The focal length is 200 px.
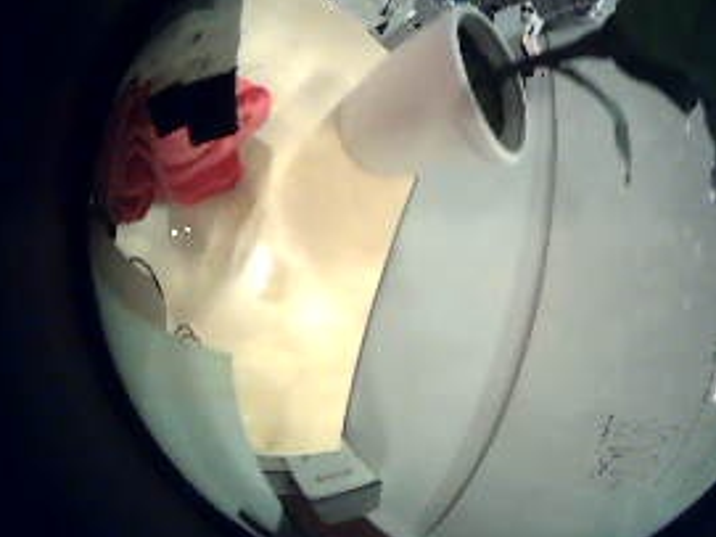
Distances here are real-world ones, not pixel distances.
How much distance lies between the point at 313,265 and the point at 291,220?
0.218 feet

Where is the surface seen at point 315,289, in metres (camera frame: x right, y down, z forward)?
(-0.061, 0.030, 0.302)

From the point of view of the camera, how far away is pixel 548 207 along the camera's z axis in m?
0.41

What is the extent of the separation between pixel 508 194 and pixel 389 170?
1.983 feet

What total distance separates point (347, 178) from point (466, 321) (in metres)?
0.61

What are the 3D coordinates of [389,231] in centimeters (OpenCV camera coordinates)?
(5.2, -6.3, 33.8)

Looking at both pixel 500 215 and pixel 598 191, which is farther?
pixel 500 215

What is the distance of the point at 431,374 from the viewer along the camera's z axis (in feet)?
2.34

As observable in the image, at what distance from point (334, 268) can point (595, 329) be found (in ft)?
2.13

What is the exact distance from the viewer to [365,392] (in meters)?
1.04

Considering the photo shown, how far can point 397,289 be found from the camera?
3.157 ft

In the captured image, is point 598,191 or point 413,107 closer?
point 413,107

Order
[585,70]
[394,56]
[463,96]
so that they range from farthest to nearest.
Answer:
[585,70]
[394,56]
[463,96]

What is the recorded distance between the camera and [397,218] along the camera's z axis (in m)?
0.34

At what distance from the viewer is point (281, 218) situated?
0.26 metres

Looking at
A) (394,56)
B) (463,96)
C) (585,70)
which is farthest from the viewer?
(585,70)

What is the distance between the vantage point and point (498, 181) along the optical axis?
589mm

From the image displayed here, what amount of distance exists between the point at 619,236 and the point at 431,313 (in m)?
0.72

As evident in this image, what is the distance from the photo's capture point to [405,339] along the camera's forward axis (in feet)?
2.82

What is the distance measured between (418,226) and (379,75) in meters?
0.82

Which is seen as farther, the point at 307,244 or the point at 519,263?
the point at 519,263

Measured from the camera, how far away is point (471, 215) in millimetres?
675

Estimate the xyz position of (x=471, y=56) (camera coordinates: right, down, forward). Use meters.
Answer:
(0.105, -0.254, 0.125)
